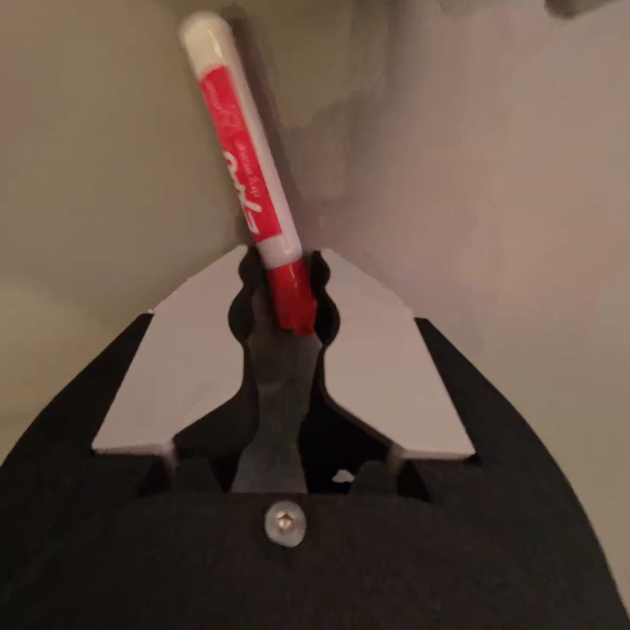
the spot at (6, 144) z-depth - 12.2 centimetres
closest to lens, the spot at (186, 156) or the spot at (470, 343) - The spot at (186, 156)
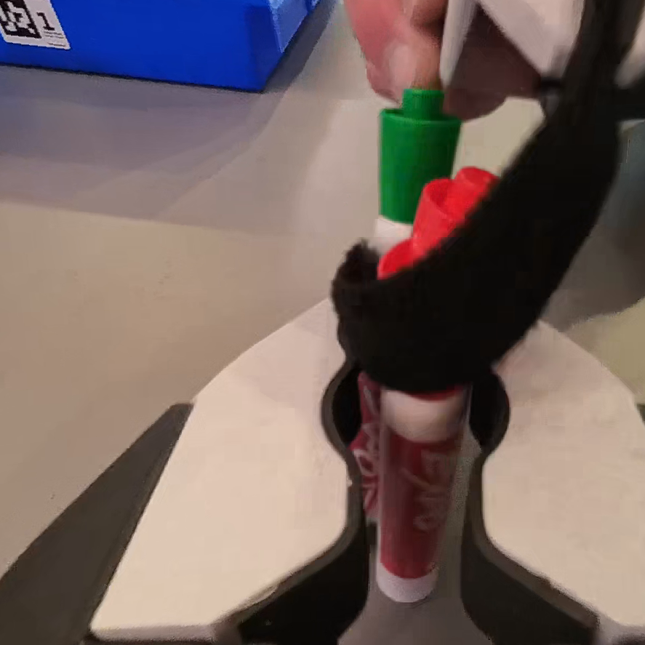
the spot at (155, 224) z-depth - 29.1 centimetres
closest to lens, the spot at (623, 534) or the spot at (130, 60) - The spot at (623, 534)
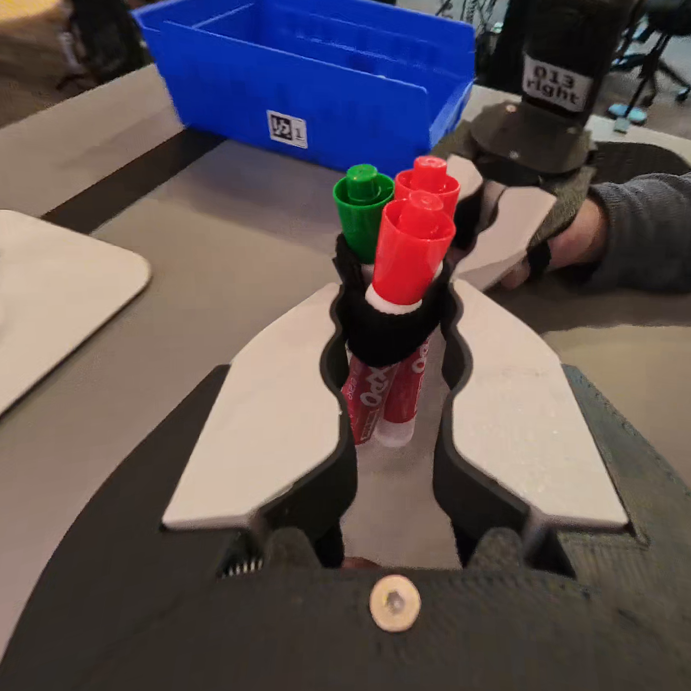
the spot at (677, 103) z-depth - 238.7 centimetres
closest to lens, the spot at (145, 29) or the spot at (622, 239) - The spot at (622, 239)
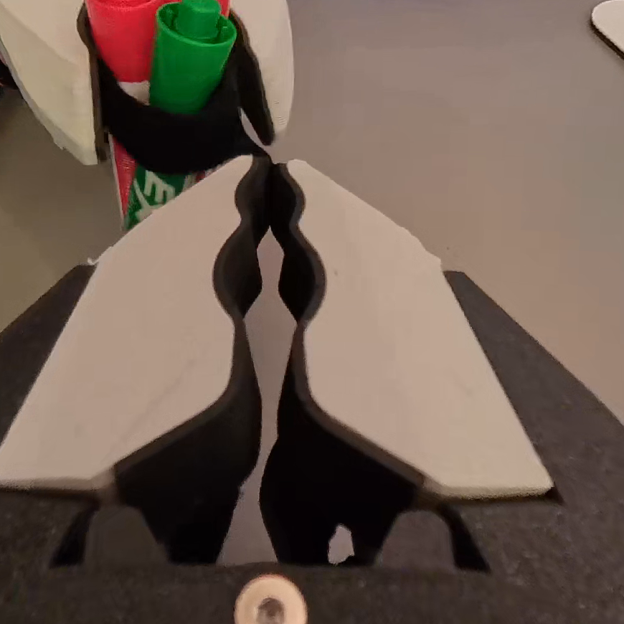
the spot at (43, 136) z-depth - 25.9 centimetres
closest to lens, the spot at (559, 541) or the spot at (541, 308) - The spot at (559, 541)
